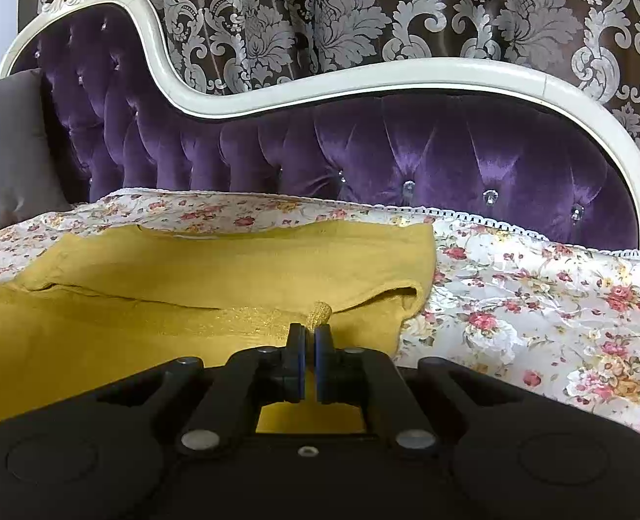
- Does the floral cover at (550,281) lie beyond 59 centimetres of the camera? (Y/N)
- N
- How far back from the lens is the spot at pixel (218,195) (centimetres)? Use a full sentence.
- The camera sees the spot at pixel (218,195) at a depth of 53.4 centimetres.
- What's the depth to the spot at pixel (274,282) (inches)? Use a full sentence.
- From the lens, the spot at pixel (274,282) is about 11.5 inches away.
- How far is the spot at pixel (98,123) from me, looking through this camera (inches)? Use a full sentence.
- From where the picture was taken, the spot at pixel (98,123) is about 25.5 inches away.
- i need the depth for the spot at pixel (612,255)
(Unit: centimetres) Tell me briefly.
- The spot at pixel (612,255) sits 29.2 centimetres from the camera.
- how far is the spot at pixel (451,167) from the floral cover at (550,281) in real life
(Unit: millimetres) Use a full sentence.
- The distance of the floral cover at (550,281) from the spot at pixel (451,167) is about 166 millimetres.
